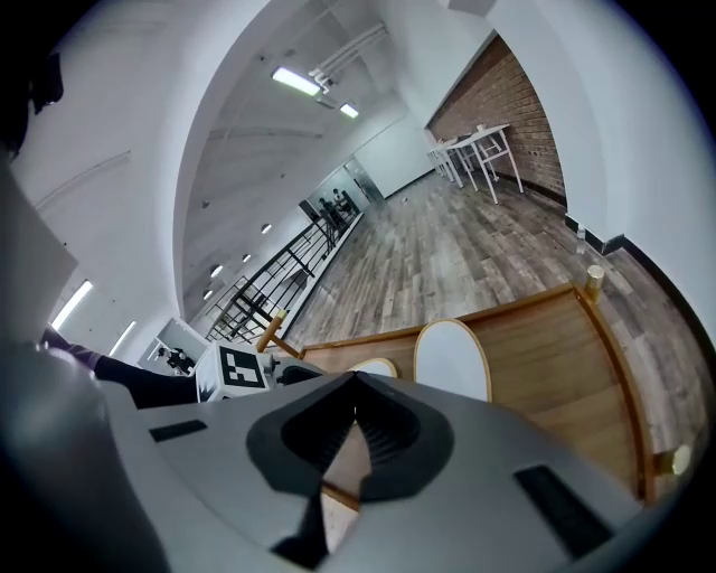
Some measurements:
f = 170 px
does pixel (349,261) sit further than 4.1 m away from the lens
No.
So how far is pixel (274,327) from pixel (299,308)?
2.61 m.
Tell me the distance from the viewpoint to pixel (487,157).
1.22 m.
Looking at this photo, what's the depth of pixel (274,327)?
0.46 m.
